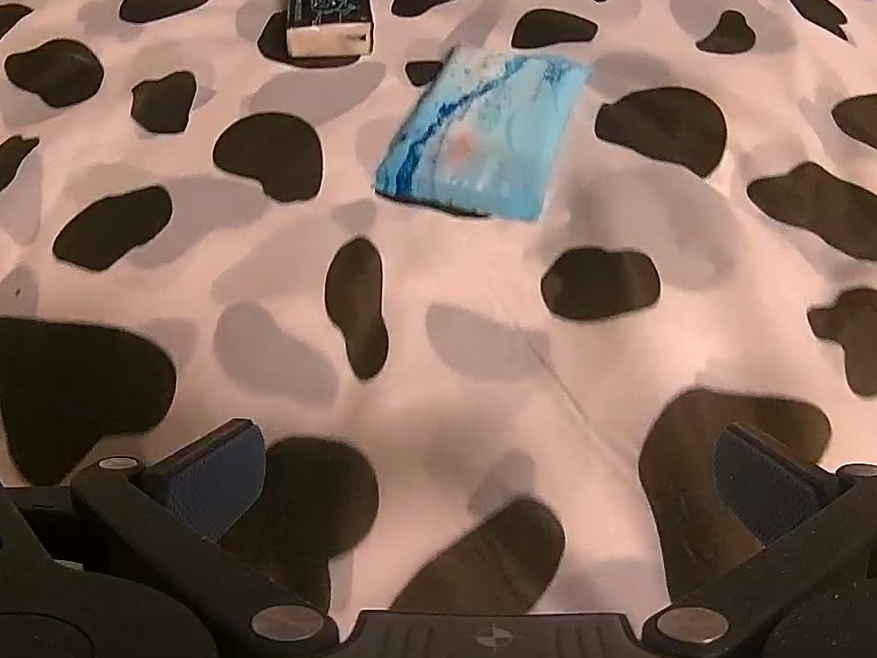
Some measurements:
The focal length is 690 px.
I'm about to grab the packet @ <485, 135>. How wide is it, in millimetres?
78
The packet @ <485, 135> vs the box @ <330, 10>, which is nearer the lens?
packet
